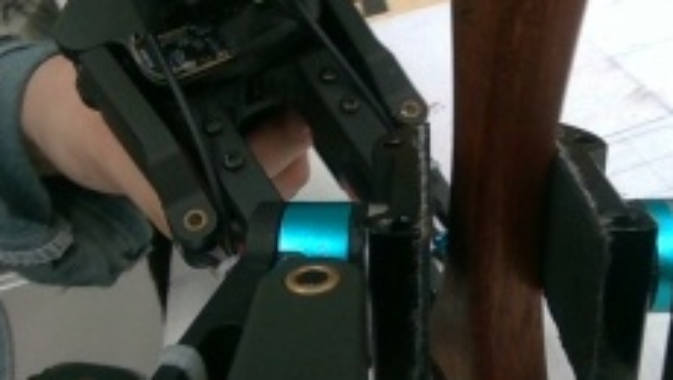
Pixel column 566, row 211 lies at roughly 8.1 centimeters from the camera.
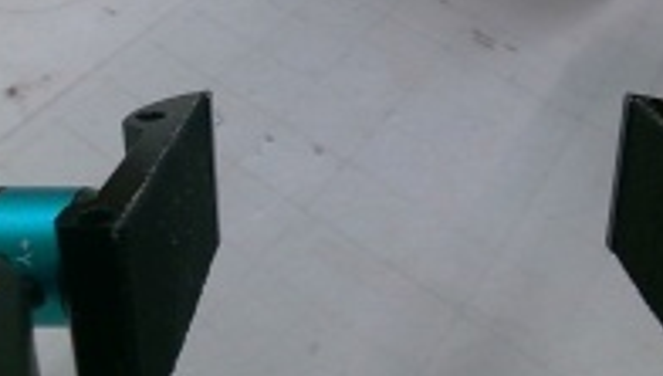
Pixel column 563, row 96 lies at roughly 23.0 centimeters from the camera.
